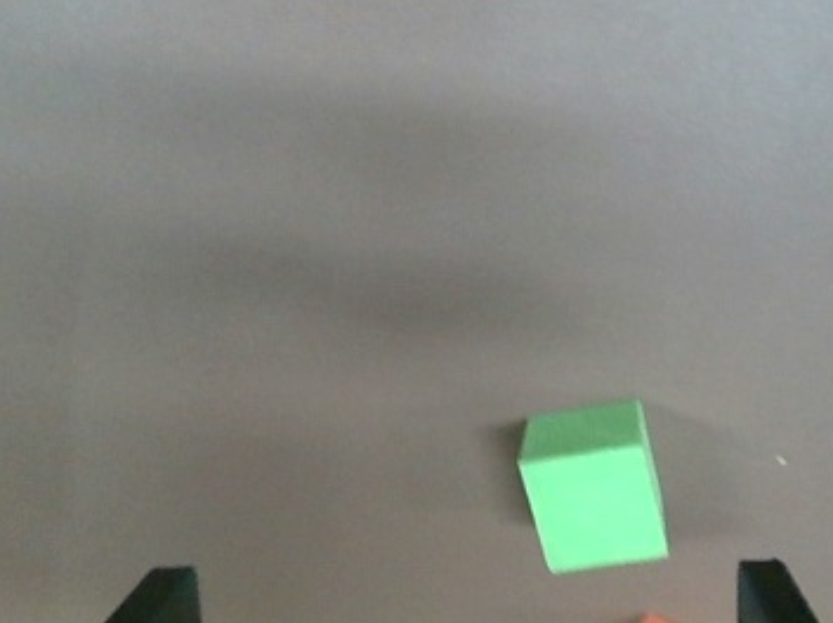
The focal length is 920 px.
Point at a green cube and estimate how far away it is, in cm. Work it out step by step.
Position in the image: (586, 456)
Endpoints: (578, 408), (603, 565)
Apparent span = √((603 − 578)² + (565 − 408)²) = 159 px
Physical span ≈ 7.9 cm
Distance = focal length × physical span ÷ apparent span = 920 × 7.9 ÷ 159 = 45.7 cm
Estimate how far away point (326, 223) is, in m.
0.48
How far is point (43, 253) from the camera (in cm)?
49.7
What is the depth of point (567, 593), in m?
0.51
